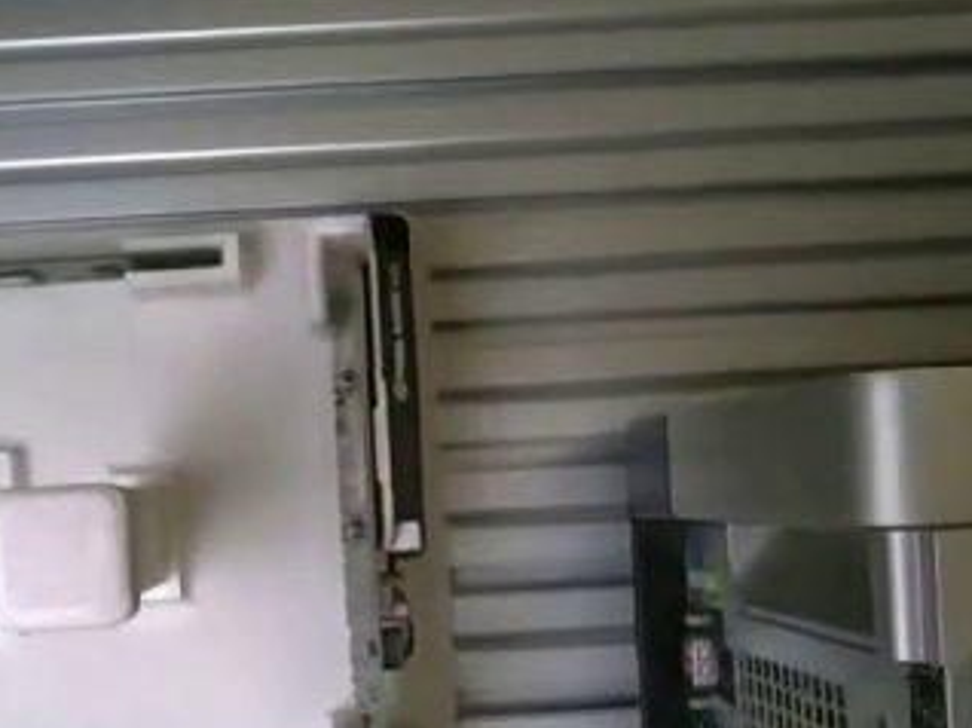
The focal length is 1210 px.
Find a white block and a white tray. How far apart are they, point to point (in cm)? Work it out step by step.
White block: pixel (59, 549), depth ≈ 23.9 cm
White tray: pixel (221, 677), depth ≈ 38.0 cm
Gap across the image ≈ 5.3 cm
Depth gap = 38.0 − 23.9 = 14.1 cm
Distance = √(gap across the image² + depth gap²) = √(5.3² + 14.1²) = 15.1 cm
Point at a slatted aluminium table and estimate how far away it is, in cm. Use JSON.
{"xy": [557, 38], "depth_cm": 39.3}
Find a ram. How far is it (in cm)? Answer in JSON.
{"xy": [395, 438], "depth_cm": 31.1}
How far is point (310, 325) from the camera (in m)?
0.382
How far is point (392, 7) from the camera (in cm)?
39.3
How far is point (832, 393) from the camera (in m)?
0.230
